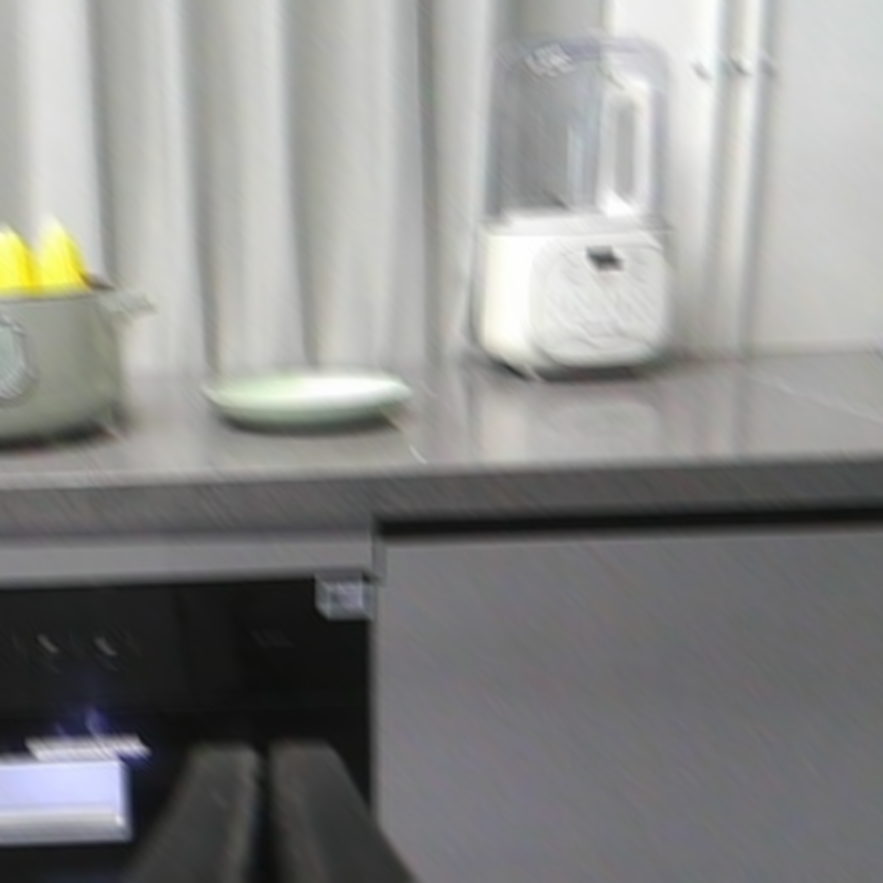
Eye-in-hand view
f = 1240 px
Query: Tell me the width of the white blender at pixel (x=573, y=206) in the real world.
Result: 0.22 m
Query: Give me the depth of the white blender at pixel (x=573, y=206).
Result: 1.43 m
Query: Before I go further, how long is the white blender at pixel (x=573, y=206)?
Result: 0.37 m
